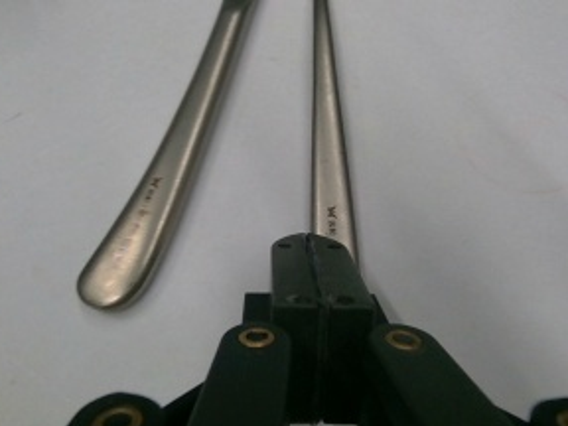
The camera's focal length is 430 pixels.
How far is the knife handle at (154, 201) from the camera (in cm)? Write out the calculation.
Actual size ≈ 8.9 cm
Opposite edges: (98, 309), (234, 50)
Size in the image = √((234 − 98)² + (309 − 50)²) = 293 px
Distance = focal length × actual size ÷ size in the image = 430 × 8.9 ÷ 293 = 13.1 cm
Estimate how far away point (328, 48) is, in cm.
13.8
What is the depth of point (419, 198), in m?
0.118
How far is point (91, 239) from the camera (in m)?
0.122
